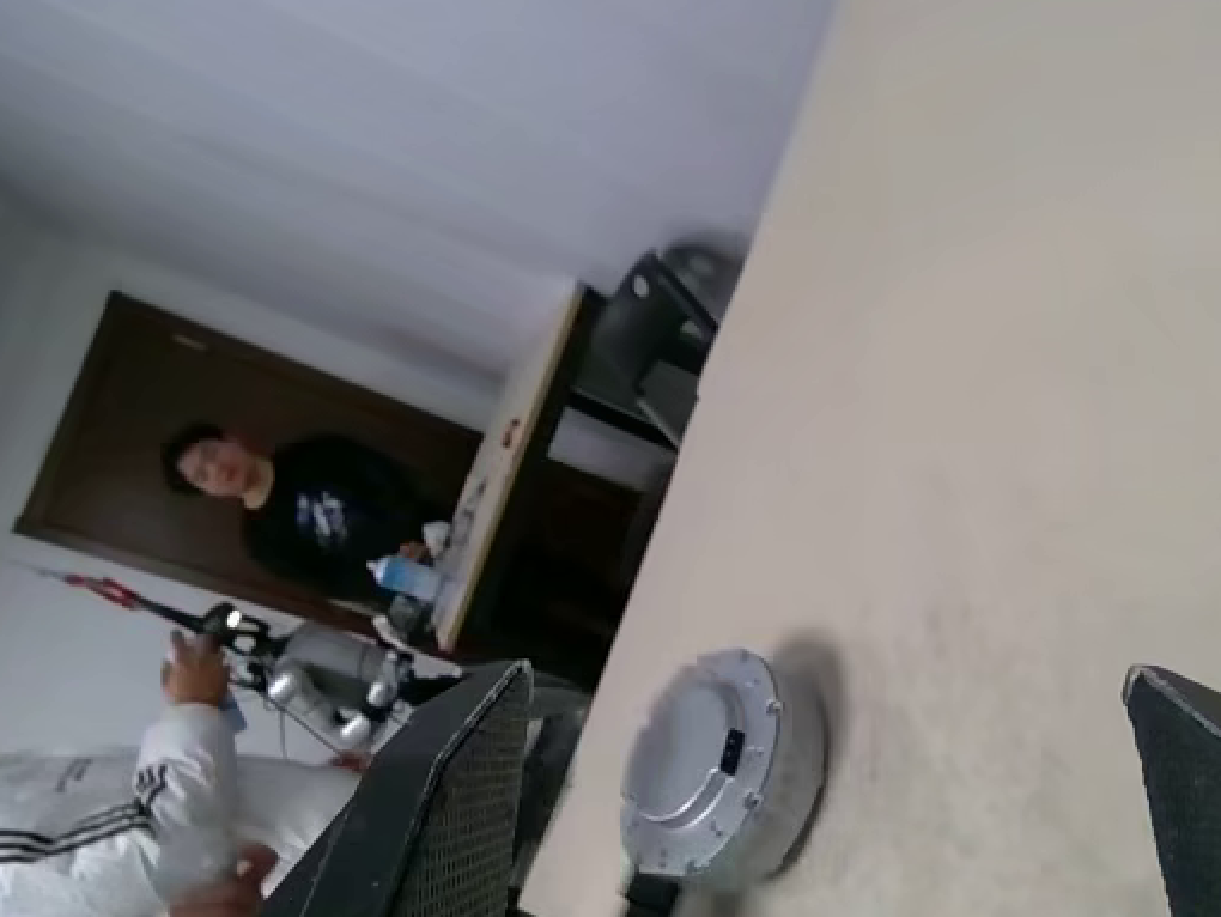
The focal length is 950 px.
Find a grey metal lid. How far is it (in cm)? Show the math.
Location: (700, 762)
Edge pixels: (668, 875), (732, 649)
Span in pixels = √((732 - 668)² + (875 - 649)²) = 235 px
Actual span ≈ 8.9 cm
Depth = focal length × actual span / span in pixels = 950 × 8.9 / 235 = 36.0 cm
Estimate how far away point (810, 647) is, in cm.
38.6
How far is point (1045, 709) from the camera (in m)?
0.253
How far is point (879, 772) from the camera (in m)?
0.315
